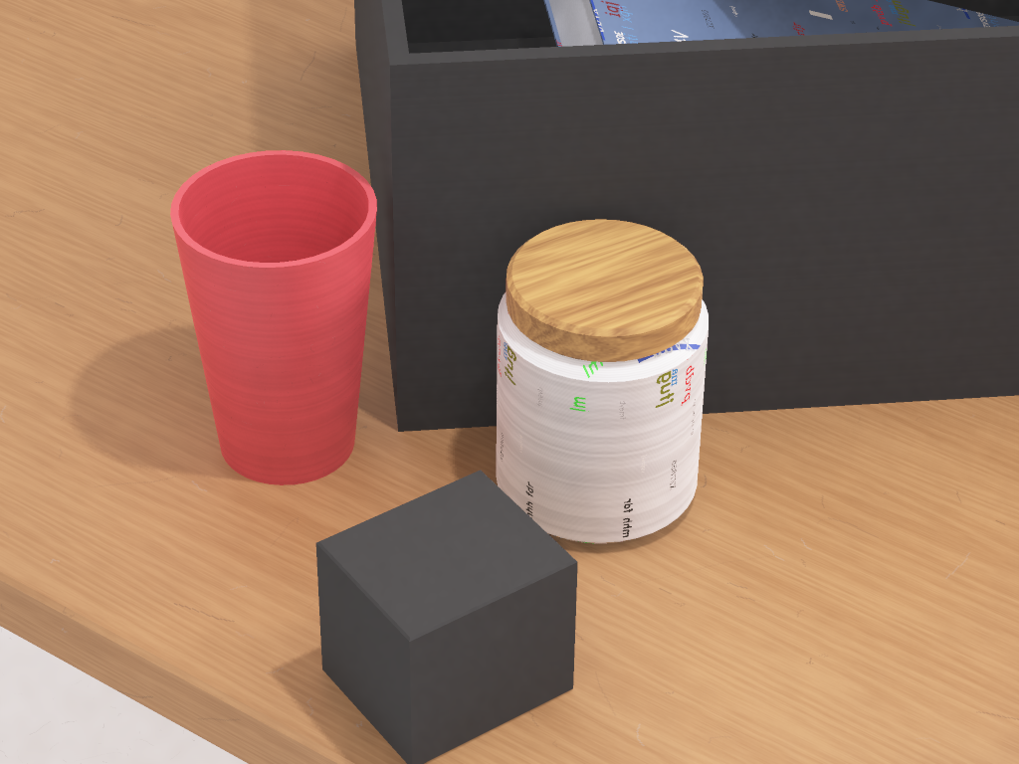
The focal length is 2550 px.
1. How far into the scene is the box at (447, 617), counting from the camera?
The depth is 84.4 centimetres.
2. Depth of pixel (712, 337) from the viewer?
Approximately 100.4 centimetres.
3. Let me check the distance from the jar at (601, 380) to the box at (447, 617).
Best guess: 11.5 centimetres.
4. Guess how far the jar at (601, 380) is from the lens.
Approximately 91.0 centimetres.
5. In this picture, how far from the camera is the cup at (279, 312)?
About 92.7 centimetres from the camera.
